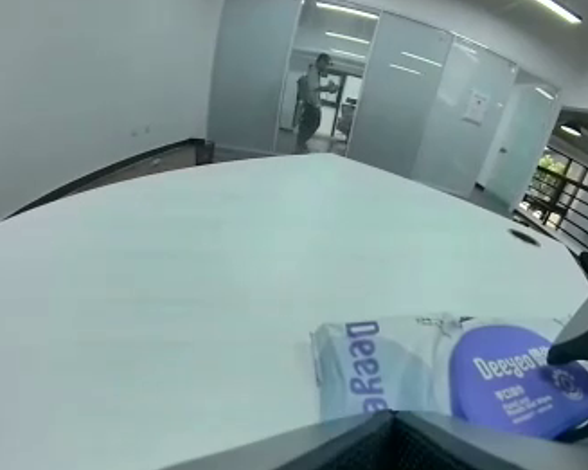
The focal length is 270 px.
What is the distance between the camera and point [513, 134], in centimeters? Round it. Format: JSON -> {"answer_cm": 367}
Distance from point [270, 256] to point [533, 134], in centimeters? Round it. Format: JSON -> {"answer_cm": 532}
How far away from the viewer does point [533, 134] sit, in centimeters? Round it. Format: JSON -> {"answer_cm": 335}
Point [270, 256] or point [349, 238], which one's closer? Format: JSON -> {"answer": "point [270, 256]"}
